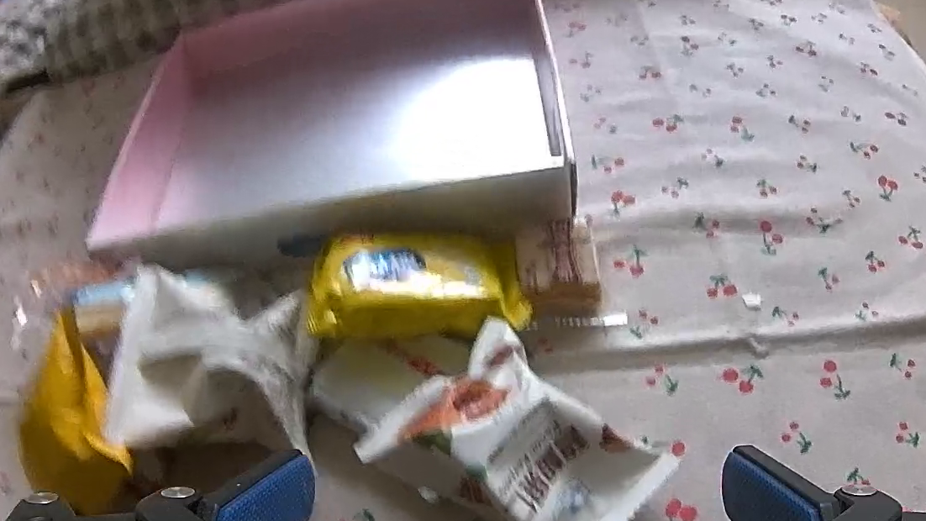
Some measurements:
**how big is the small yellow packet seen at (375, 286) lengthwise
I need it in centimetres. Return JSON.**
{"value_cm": 8.6}

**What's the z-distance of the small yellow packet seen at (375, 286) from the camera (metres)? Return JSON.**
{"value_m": 0.244}

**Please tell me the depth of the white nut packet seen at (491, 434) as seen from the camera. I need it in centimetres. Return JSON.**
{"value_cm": 20.5}

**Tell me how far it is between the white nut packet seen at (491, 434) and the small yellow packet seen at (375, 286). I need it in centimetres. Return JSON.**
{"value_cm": 8.0}

